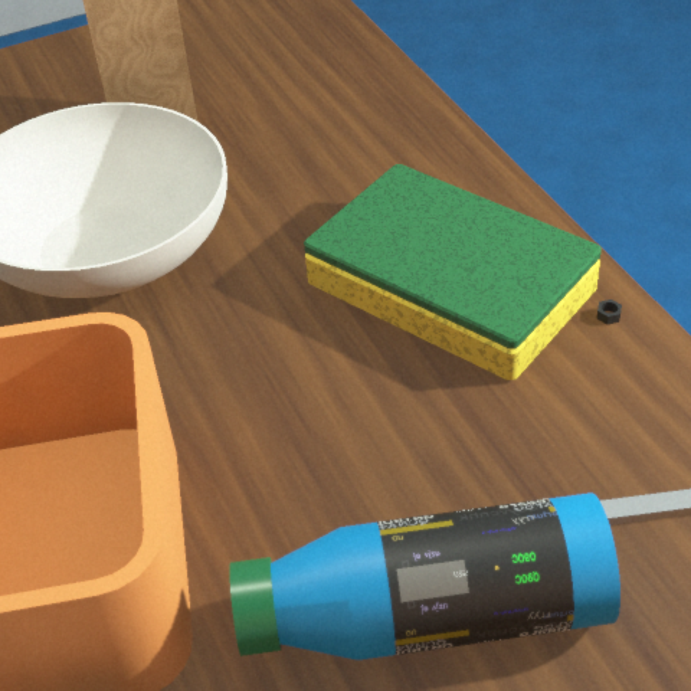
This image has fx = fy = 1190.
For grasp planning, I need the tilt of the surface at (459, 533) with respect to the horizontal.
6 deg.
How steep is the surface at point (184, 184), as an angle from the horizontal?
41 deg.
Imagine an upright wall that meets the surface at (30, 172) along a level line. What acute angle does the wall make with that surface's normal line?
52 deg.
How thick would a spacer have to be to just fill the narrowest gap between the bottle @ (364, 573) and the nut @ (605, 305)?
4.5 inches.
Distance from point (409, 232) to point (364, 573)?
7.4 inches.
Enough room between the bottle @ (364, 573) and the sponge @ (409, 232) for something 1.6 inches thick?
Yep.
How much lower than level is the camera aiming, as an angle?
45 deg.
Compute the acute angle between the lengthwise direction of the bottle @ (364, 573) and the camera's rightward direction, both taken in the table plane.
7 deg.
